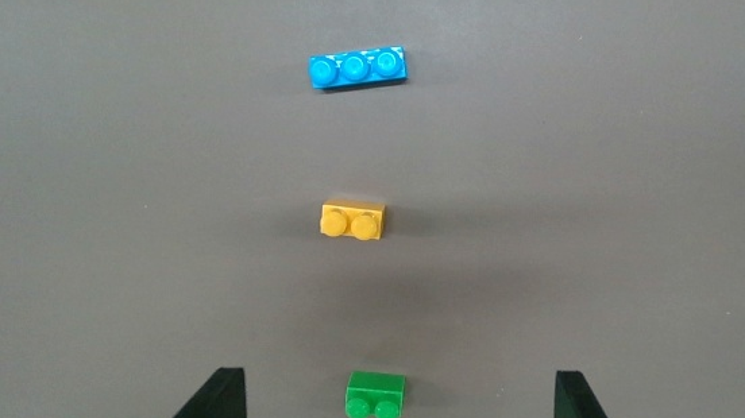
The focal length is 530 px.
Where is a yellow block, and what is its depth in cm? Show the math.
Pixel: (355, 219)
Opposite edges: (322, 216), (382, 222)
Size in the image = √((382 - 322)² + (222 - 216)²) = 60 px
Actual size ≈ 6.2 cm
Distance from the camera = focal length · actual size / size in the image = 530 · 6.2 / 60 = 54.8 cm
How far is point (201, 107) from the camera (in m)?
0.56
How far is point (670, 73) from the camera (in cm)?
56.1
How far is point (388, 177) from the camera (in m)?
0.58
